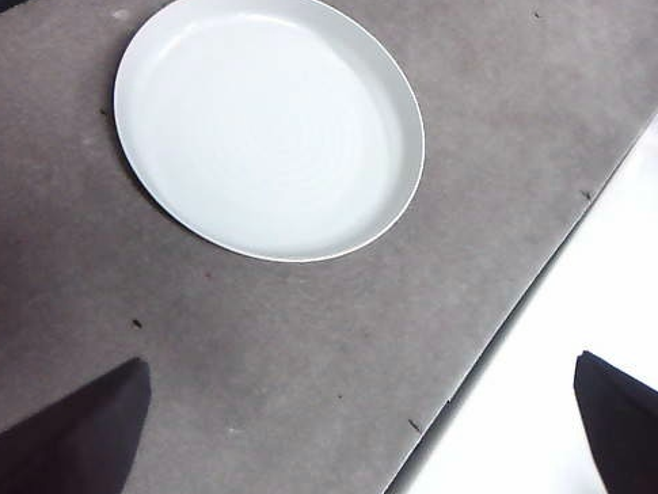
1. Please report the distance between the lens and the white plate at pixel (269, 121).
38 cm
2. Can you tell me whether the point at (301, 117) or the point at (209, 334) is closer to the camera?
The point at (209, 334)
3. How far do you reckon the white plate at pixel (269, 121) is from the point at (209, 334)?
14 cm
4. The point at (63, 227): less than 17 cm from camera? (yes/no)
No
